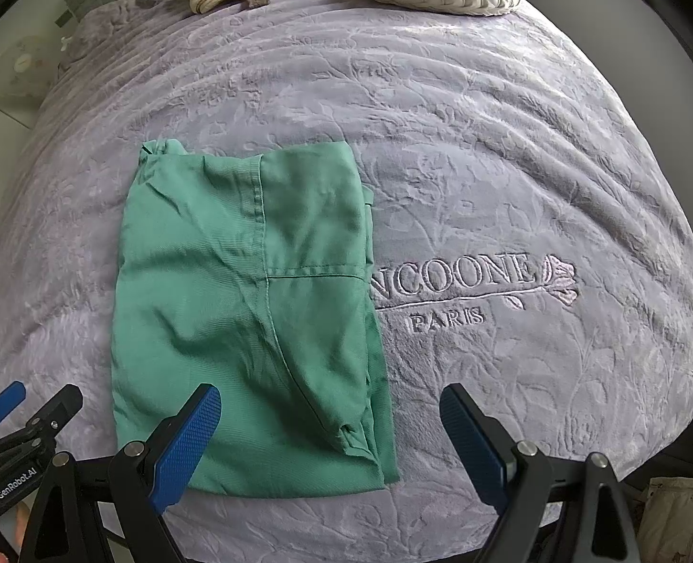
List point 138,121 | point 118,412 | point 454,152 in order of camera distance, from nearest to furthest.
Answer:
1. point 118,412
2. point 454,152
3. point 138,121

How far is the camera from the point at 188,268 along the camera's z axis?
7.81 inches

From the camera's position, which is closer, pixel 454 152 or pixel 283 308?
pixel 283 308

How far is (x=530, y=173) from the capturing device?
0.227 m

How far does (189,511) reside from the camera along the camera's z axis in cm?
17.6

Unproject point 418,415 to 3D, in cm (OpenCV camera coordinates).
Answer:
(5.1, 9.1, 18.5)

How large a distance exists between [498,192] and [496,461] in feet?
0.751

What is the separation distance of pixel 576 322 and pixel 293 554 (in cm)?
30.1

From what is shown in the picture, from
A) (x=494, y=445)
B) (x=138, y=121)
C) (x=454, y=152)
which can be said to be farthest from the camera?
(x=138, y=121)

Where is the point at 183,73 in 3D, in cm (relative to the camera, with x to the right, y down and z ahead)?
(-25.1, -34.1, 32.7)

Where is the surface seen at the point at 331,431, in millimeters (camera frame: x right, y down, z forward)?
(-8, 89, 159)

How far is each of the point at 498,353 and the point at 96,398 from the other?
1.315 feet

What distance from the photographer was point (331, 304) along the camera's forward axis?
7.07 inches

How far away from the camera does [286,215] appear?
20.9cm

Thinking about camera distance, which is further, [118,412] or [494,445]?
[118,412]

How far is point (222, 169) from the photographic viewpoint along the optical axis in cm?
22.5

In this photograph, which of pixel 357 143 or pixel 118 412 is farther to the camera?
pixel 357 143

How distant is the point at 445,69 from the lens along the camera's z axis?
25.7 cm

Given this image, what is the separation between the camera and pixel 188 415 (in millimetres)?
84

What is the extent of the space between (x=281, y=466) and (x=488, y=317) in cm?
18.0

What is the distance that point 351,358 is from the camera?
17.0 cm

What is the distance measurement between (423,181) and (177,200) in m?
0.214

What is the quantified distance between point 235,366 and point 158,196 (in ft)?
0.578
